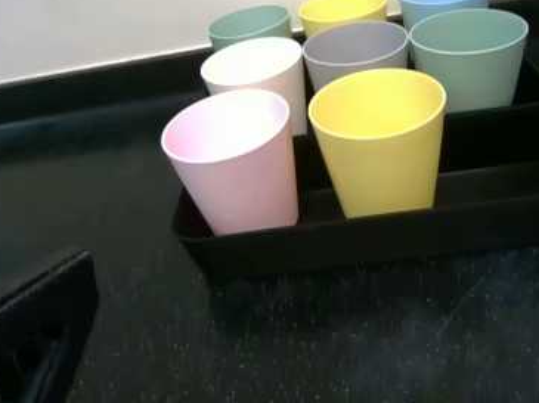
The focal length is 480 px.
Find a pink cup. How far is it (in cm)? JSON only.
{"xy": [229, 160], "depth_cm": 25.1}
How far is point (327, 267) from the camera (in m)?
0.290
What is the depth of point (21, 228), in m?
0.396
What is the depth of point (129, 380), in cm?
25.5
